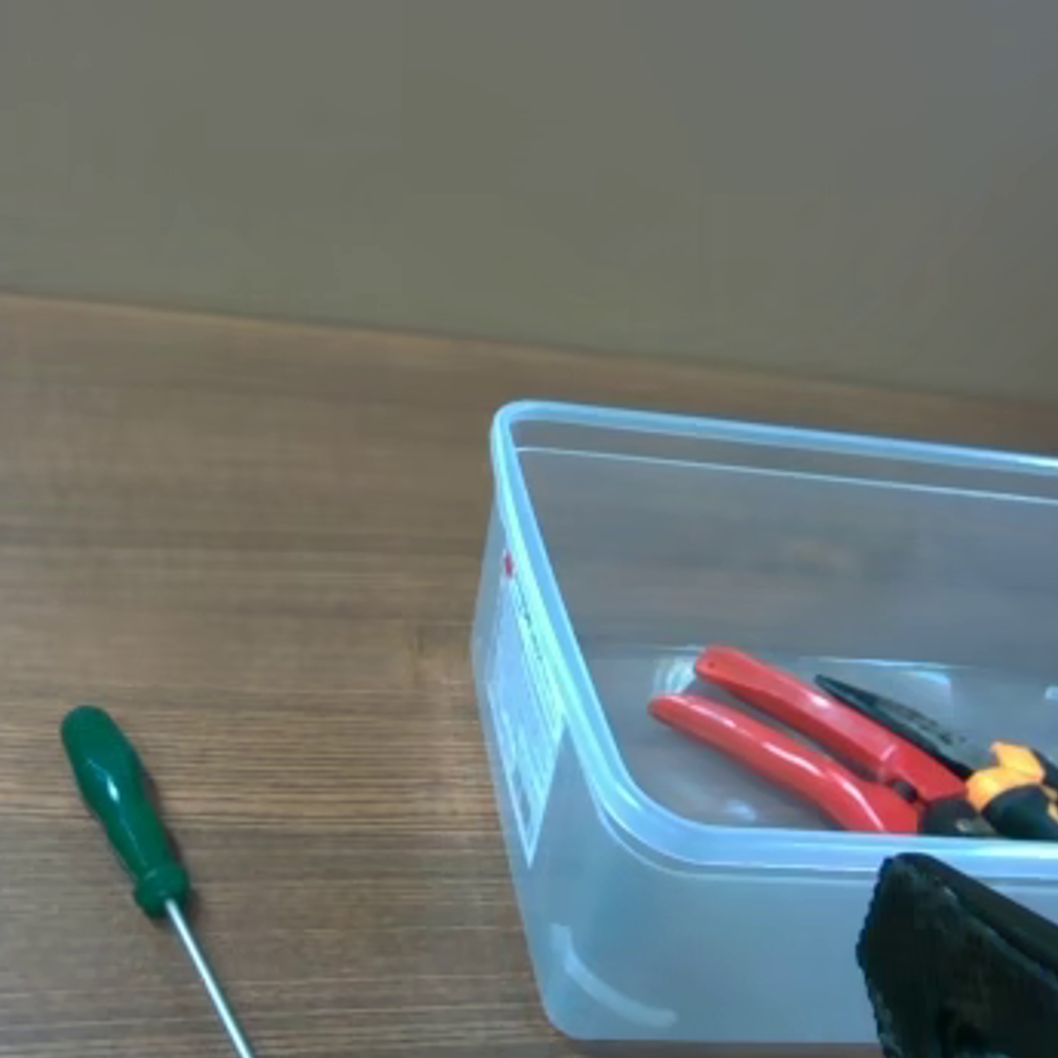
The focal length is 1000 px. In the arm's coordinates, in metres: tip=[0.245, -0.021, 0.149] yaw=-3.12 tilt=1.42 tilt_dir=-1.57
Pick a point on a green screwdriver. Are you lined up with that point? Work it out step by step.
Green screwdriver: pixel (111, 780)
Where the gripper would land if lowered straight down: below the image
Gap right in the image ≈ -0.062 m
Gap up in the image ≈ 0.136 m
Image right, in the arm's axes = (cos(yaw), sin(yaw)) = (cos(-3.12), sin(-3.12)) = (-1.000, -0.022)
Image up, in the arm's axes = (-sin(yaw), cos(yaw)) = (0.022, -1.000)
Move = gap right × image right + gap up × image up = -0.062 × (-1.000, -0.022) + 0.136 × (0.022, -1.000) = (0.065, -0.135) m
Target = tip + move = (0.245, -0.021) + (0.065, -0.135) = (0.310, -0.156) m
Distance to move = √(0.065² + (-0.135)²) = 0.150 m
Lined up (within 0.02 m)? 0.150 ≥ 0.02, so no
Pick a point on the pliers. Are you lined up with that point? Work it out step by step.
Pliers: pixel (881, 789)
Where the gripper would land if lowered straight down: below the image
Gap right in the image ≈ 0.179 m
Gap up in the image ≈ 0.162 m
Image right, in the arm's axes = (cos(yaw), sin(yaw)) = (cos(-3.12), sin(-3.12)) = (-1.000, -0.022)
Image up, in the arm's axes = (-sin(yaw), cos(yaw)) = (0.022, -1.000)
Move = gap right × image right + gap up × image up = 0.179 × (-1.000, -0.022) + 0.162 × (0.022, -1.000) = (-0.175, -0.166) m
Target = tip + move = (0.245, -0.021) + (-0.175, -0.166) = (0.070, -0.187) m
Distance to move = √((-0.175)² + (-0.166)²) = 0.241 m
Lined up (within 0.02 m)? 0.241 ≥ 0.02, so no
